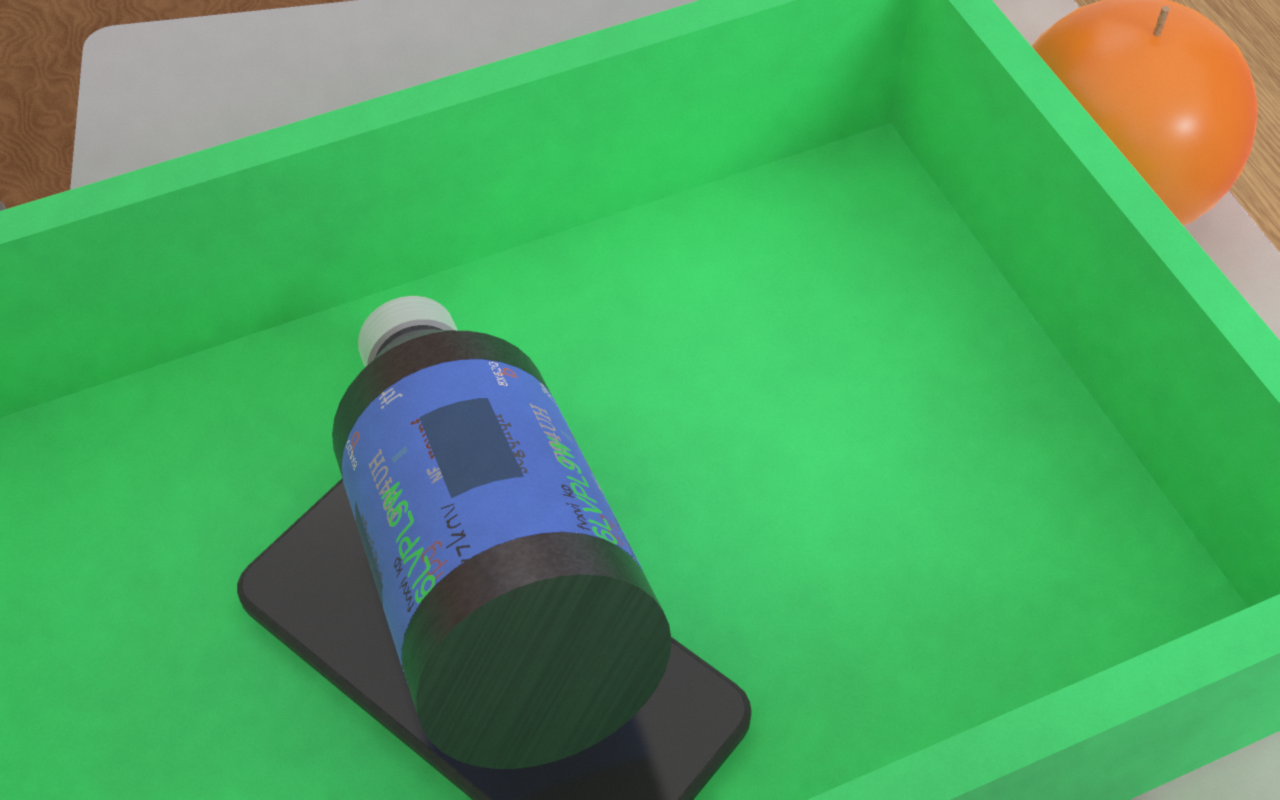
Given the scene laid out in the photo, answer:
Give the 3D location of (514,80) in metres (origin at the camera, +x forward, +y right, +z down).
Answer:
(0.469, -0.038, -0.097)

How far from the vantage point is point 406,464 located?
38.4 centimetres

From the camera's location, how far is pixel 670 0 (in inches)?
23.63

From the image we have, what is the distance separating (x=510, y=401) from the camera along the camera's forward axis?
399 mm

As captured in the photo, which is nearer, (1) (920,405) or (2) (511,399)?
(2) (511,399)

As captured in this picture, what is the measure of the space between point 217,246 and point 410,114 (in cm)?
7.2

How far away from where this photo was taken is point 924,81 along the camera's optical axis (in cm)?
52.2

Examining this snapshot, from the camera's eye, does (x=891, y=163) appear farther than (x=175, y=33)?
No

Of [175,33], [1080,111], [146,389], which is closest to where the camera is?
[1080,111]

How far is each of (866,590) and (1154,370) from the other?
10.6 centimetres

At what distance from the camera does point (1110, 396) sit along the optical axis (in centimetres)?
47.7

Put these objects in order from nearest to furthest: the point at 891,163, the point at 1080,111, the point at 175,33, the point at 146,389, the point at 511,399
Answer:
the point at 511,399 → the point at 1080,111 → the point at 146,389 → the point at 891,163 → the point at 175,33

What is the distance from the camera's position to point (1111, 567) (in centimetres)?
45.3

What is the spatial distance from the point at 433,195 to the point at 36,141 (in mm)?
481

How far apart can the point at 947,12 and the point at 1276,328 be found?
15.1cm

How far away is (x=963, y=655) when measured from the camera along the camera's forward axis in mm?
437

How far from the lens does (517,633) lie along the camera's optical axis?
13.79 inches

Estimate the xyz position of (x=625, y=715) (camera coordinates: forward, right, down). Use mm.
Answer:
(380, -4, 78)

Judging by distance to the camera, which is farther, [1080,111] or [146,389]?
[146,389]

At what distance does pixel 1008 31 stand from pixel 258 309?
25.3cm

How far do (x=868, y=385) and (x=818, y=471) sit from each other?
3.7cm

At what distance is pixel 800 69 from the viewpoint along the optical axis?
1.688ft

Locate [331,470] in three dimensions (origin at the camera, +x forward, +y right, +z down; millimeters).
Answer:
(474, -95, 22)
